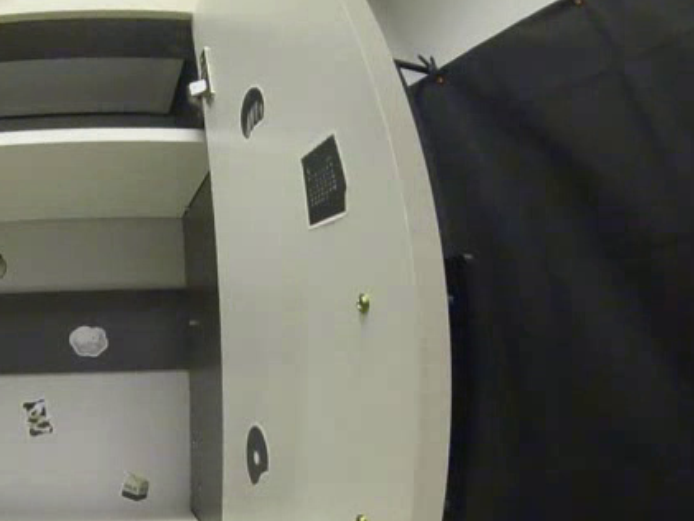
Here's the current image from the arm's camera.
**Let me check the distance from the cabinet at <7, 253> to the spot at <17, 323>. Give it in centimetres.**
11.2

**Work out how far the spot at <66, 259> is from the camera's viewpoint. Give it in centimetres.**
61.4

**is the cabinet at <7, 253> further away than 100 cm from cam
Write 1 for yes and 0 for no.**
0

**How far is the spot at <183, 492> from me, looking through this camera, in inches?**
24.0

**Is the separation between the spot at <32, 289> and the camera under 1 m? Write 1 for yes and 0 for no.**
1

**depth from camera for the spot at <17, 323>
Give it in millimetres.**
560

